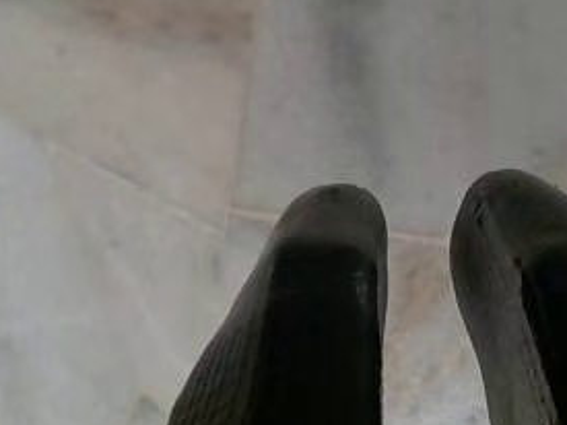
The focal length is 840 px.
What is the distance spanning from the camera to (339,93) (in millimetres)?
683

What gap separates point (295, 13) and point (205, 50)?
8.3 centimetres

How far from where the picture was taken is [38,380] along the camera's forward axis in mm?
787

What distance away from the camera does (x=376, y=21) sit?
26.31 inches

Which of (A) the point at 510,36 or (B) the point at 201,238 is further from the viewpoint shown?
(B) the point at 201,238

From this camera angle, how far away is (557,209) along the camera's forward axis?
0.276ft

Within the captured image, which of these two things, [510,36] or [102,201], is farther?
[102,201]

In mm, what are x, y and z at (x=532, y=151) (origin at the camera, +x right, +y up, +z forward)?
(194, 48, 650)

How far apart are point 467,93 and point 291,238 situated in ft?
1.934

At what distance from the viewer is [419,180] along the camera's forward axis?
2.215ft

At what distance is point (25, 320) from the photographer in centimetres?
78.4

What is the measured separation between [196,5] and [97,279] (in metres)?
0.252

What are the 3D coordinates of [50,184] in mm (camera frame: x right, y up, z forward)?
(-202, 26, 762)

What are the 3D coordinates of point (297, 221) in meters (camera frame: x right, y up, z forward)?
(0.002, -0.001, 0.099)

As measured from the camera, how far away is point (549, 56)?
2.092 feet

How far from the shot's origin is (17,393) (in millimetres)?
795

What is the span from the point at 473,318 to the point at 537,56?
59.0 cm

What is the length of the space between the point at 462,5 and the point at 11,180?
41.9 cm

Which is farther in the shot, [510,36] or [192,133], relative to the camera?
[192,133]

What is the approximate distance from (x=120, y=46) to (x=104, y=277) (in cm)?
19.9

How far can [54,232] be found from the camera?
766mm
